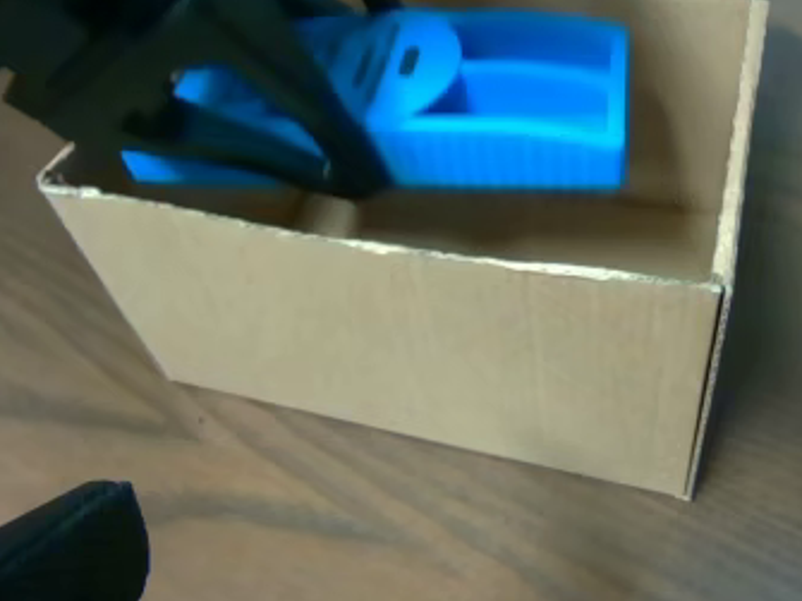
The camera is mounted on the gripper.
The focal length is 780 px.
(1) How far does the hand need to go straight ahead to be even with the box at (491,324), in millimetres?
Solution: The box at (491,324): 101 millimetres.
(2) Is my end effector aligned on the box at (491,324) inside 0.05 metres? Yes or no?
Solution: Yes
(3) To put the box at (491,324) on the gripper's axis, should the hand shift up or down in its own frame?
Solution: The gripper should go down.
